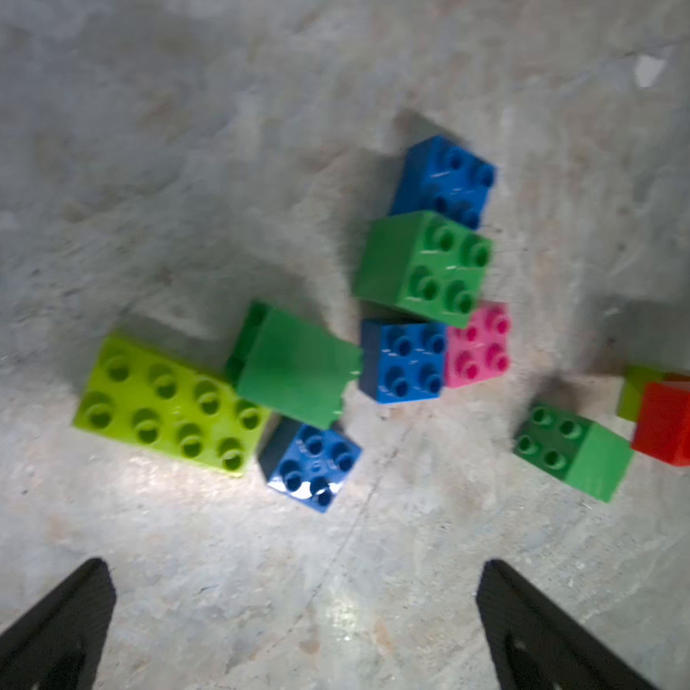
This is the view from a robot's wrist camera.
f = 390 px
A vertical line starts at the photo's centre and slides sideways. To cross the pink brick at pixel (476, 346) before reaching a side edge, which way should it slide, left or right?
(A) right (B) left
A
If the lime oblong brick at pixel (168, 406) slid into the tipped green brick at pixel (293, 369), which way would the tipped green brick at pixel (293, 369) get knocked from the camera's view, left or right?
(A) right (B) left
A
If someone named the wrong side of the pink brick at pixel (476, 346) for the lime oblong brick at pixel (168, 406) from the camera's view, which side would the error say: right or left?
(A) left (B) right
B
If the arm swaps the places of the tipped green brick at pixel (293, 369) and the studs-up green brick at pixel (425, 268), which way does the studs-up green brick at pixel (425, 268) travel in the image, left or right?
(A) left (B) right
A
